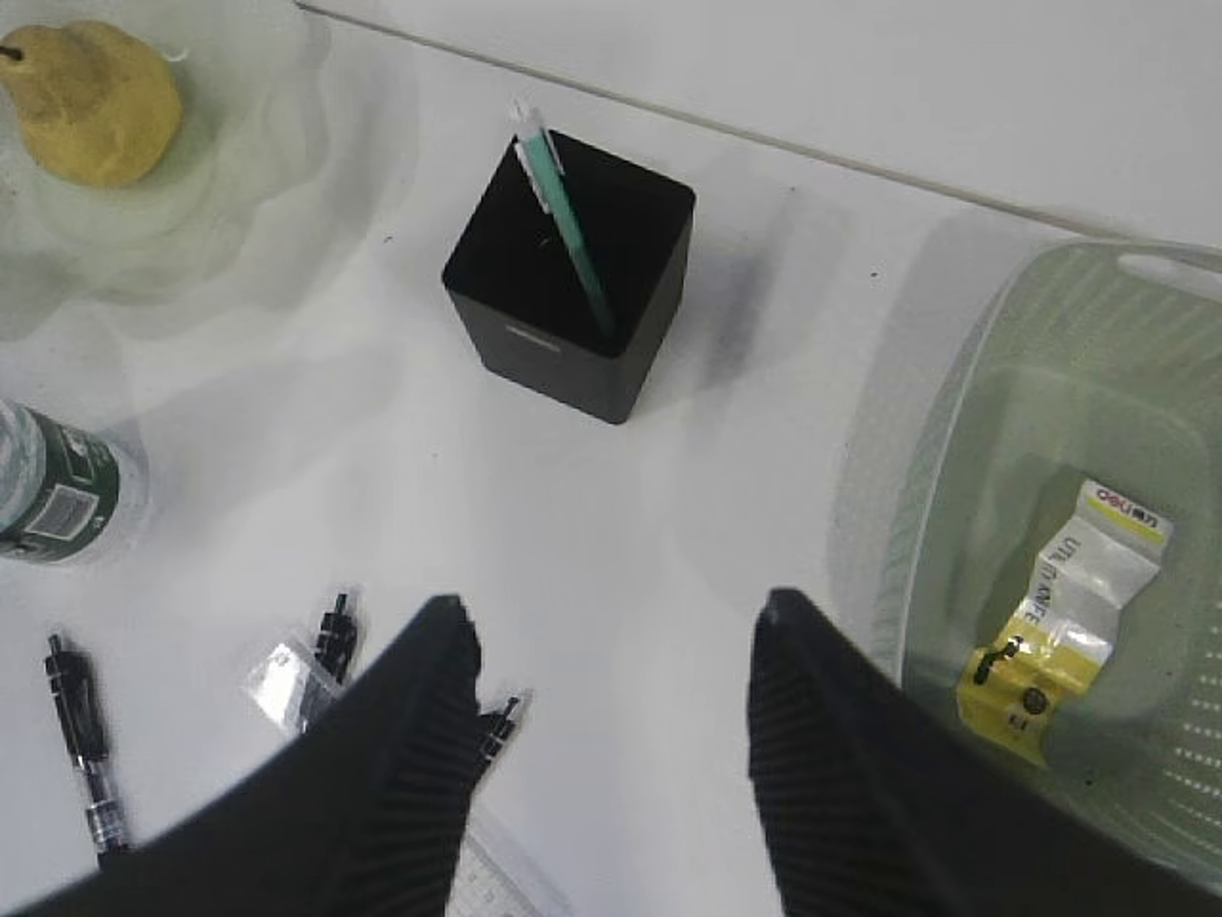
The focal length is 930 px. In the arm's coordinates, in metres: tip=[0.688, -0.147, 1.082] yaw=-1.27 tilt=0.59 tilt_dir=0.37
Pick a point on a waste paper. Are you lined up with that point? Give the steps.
Waste paper: at (1060, 621)
Spot straight below the gripper: (626, 586)
Error right in the image ≈ 0.174 m
Error up in the image ≈ -0.015 m
Image right, in the arm's axes = (cos(yaw), sin(yaw)) = (cos(-1.27), sin(-1.27)) = (0.296, -0.955)
Image up, in the arm's axes = (-sin(yaw), cos(yaw)) = (0.955, 0.296)
Move = error right × image right + error up × image up = 0.174 × (0.296, -0.955) + (-0.015) × (0.955, 0.296) = (0.037, -0.171) m
Target = tip + move = (0.688, -0.147) + (0.037, -0.171) = (0.725, -0.318) m
Distance to move = √(0.037² + (-0.171)²) = 0.175 m
Lined up (within 0.02 m)? 0.175 ≥ 0.02, so no
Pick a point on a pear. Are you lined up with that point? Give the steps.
Pear: at (86, 100)
Spot straight below the gripper: (626, 586)
Error right in the image ≈ -0.233 m
Error up in the image ≈ 0.214 m
Image right, in the arm's axes = (cos(yaw), sin(yaw)) = (cos(-1.27), sin(-1.27)) = (0.296, -0.955)
Image up, in the arm's axes = (-sin(yaw), cos(yaw)) = (0.955, 0.296)
Move = error right × image right + error up × image up = -0.233 × (0.296, -0.955) + 0.214 × (0.955, 0.296) = (0.135, 0.286) m
Target = tip + move = (0.688, -0.147) + (0.135, 0.286) = (0.823, 0.139) m
Distance to move = √(0.135² + 0.286²) = 0.316 m
Lined up (within 0.02 m)? 0.316 ≥ 0.02, so no
